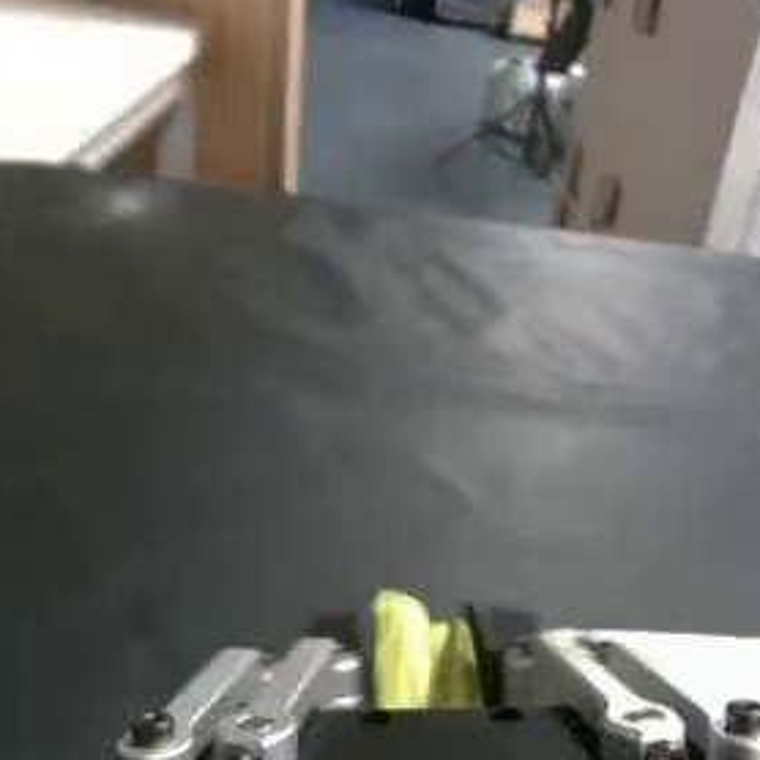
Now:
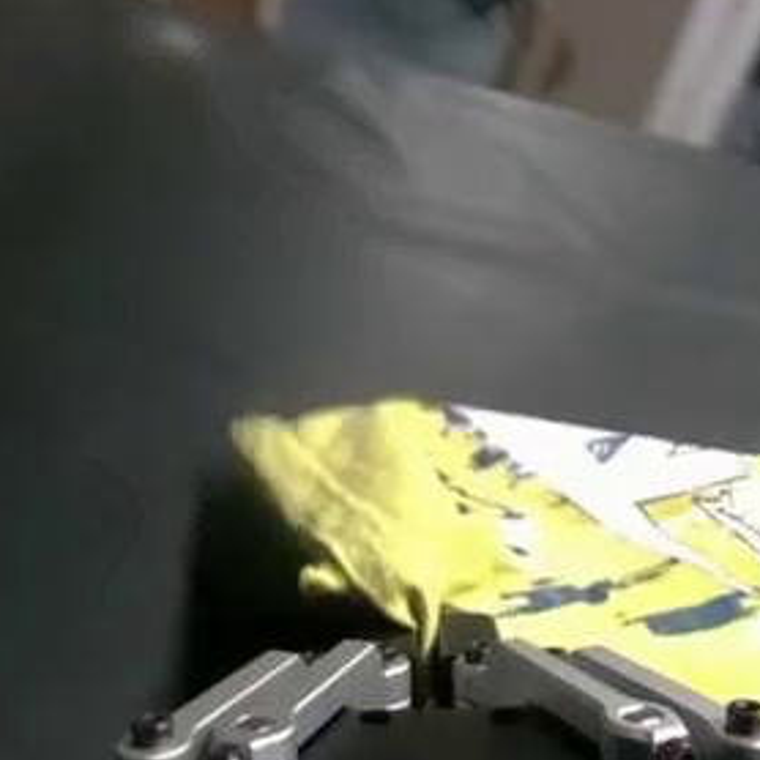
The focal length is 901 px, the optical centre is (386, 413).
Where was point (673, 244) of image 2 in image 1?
[694, 362]
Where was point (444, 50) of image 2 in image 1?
[506, 208]
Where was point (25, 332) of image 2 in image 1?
out of view
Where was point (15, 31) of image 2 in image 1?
out of view
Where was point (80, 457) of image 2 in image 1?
out of view
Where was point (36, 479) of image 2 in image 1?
out of view
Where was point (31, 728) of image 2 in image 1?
out of view
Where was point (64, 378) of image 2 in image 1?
out of view
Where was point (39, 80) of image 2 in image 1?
out of view
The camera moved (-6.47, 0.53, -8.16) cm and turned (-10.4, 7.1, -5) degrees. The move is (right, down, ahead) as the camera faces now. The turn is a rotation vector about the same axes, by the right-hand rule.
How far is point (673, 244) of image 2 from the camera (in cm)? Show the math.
Same point in image 1: (694, 362)
Lens distortion: small
Without the rotation = (694, 362) rotated by (10.4, -7.1, 5) degrees = (590, 221)
Shift in x = 590 - 673 = -83 px
Pixels from centre = 590 - 386 = 204 px
Depth = (focal length * move right - pixels from centre * move ahead) / shift = (901 * (-6.47) - 204 * (-8.16)) / (-83) = (-5829.47 - (-1664.64)) / (-83) = -4164.83 / (-83) = 50.2 cm
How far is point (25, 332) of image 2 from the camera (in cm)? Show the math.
Same point in image 1: out of view, so can't triangulate
Depth by eye ~ 31.7 cm
